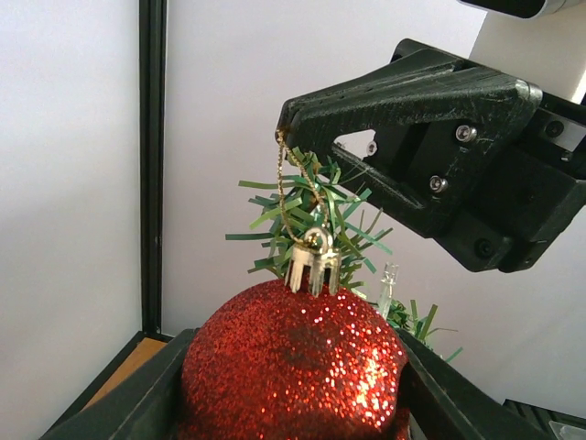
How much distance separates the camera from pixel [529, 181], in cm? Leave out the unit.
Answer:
12.7
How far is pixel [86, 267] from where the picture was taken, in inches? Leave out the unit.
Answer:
21.5
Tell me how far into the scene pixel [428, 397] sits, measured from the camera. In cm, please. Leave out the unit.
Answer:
6.9
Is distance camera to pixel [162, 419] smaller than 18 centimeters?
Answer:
Yes.
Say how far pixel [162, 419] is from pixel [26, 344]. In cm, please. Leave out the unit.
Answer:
51.2
